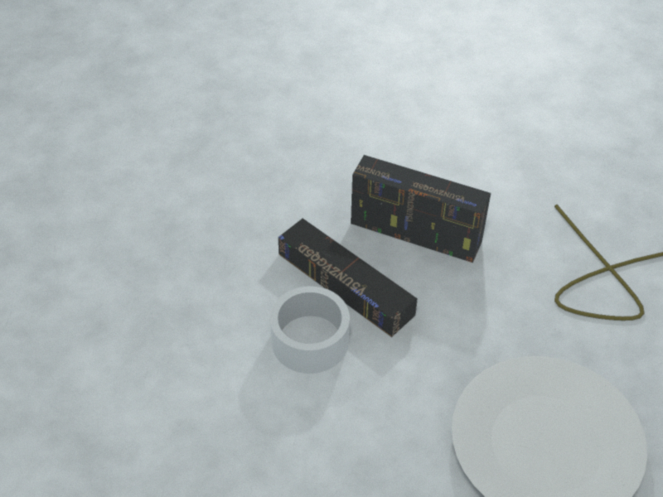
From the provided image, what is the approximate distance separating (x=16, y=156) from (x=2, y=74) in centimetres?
19.0

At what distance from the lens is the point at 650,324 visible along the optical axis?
125.9 centimetres

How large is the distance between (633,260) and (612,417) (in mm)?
250

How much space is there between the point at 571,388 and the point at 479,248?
239mm

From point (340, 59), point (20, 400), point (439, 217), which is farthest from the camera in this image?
point (340, 59)

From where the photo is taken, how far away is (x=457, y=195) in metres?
1.27

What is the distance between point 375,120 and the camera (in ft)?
4.91

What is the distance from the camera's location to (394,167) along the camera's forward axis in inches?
51.14

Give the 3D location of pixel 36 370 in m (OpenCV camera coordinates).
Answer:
(-0.350, 0.145, 1.207)

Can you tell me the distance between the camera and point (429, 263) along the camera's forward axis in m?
1.32

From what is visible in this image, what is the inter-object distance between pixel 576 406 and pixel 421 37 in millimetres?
702

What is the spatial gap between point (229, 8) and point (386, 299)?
0.67 meters

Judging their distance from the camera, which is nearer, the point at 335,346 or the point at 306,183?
the point at 335,346

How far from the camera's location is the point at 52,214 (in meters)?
1.37

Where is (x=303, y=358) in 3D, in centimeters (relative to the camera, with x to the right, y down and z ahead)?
(-3.2, 12.8, 118.4)

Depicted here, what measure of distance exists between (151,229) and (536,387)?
542 mm

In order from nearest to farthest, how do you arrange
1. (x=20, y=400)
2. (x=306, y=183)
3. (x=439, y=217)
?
(x=20, y=400), (x=439, y=217), (x=306, y=183)

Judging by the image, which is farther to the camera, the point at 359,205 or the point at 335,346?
the point at 359,205

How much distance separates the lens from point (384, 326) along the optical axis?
1.24m

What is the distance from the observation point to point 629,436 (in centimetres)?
113.9

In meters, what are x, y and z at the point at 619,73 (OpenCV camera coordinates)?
(0.446, -0.271, 1.573)

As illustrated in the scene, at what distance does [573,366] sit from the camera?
1.20m
